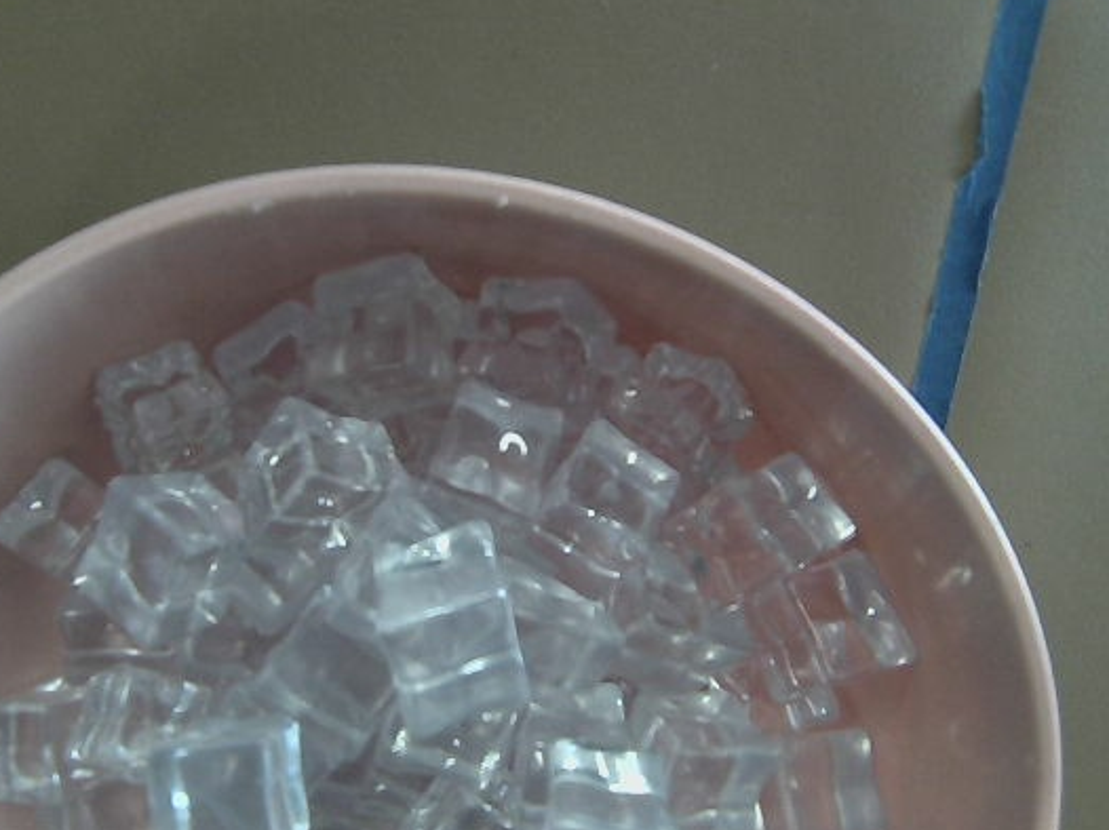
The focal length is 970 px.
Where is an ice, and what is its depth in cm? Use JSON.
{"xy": [224, 780], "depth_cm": 16.0}
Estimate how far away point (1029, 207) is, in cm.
22.0
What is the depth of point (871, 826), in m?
0.188
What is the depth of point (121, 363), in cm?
18.0
